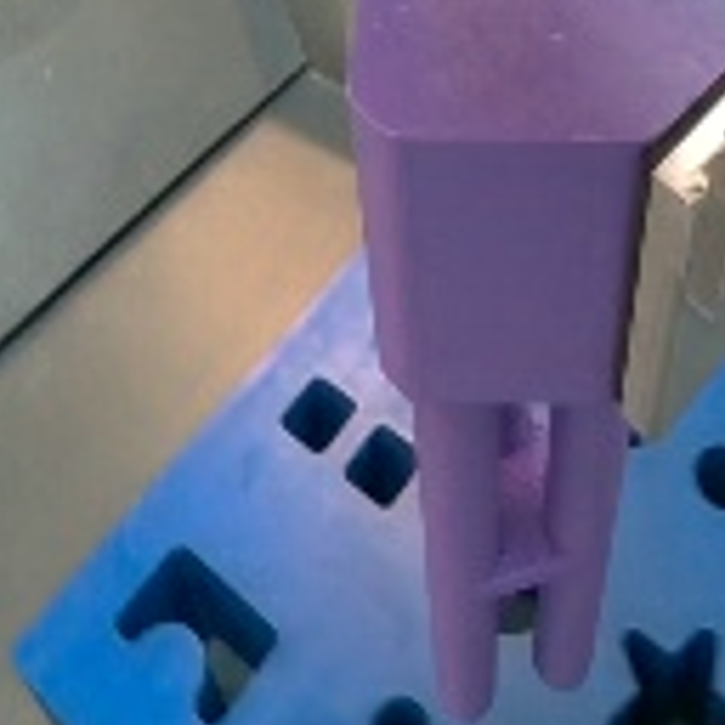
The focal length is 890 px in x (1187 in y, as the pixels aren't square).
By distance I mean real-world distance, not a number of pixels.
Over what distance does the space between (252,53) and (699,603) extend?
36.1cm

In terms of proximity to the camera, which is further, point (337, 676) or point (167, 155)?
point (167, 155)

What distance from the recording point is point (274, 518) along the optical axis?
0.322 metres

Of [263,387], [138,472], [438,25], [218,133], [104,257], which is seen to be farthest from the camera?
[218,133]

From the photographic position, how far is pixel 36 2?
1.579 feet

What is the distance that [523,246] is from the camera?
0.119 meters

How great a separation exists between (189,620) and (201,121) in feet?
0.807

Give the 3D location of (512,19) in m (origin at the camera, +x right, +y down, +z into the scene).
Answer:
(0.021, -0.035, 0.121)

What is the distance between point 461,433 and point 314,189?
0.348 meters

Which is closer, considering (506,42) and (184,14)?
(506,42)

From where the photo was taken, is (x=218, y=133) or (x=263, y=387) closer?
(x=263, y=387)

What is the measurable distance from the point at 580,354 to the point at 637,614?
0.175 m

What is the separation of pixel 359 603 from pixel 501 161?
205 millimetres

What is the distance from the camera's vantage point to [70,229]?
1.551 feet

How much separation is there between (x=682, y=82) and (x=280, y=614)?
8.75 inches

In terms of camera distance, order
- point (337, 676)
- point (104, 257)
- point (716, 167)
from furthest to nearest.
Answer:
point (104, 257), point (337, 676), point (716, 167)

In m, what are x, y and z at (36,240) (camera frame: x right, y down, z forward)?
(-0.159, -0.045, 0.465)

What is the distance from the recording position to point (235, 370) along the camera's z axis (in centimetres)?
43.0

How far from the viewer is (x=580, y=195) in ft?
0.367

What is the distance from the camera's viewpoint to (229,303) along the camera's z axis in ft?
1.491

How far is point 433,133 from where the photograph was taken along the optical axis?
0.112 meters

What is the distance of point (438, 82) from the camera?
0.381 feet

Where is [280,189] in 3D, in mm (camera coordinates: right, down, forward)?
(-43, -70, 495)
